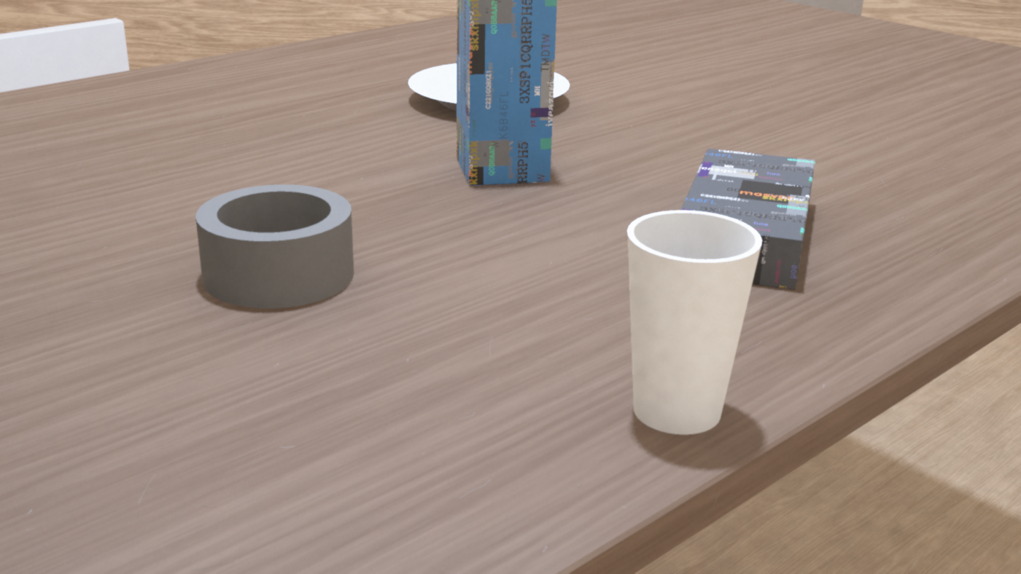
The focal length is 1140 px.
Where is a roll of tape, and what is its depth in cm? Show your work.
Position in the image: (276, 256)
Endpoints: (199, 251), (352, 241)
Size in pixels = sqrt((352 - 199)**2 + (251 - 241)**2) = 153 px
Physical size ~ 10.0 cm
Depth = focal length * physical size / size in pixels = 1140 * 10.0 / 153 = 74.5 cm
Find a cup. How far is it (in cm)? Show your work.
Position in the image: (687, 314)
Endpoints: (693, 211), (701, 432)
Size in pixels = sqrt((701 - 693)**2 + (432 - 211)**2) = 221 px
Physical size ~ 12.1 cm
Depth = focal length * physical size / size in pixels = 1140 * 12.1 / 221 = 62.4 cm
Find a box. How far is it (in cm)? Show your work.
Position in the image: (759, 205)
Endpoints: (682, 207), (805, 225)
Size in pixels = sqrt((805 - 682)**2 + (225 - 207)**2) = 124 px
Physical size ~ 8.7 cm
Depth = focal length * physical size / size in pixels = 1140 * 8.7 / 124 = 80.0 cm
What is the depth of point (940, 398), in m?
2.393
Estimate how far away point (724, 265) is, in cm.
56.9
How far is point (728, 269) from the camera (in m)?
0.571
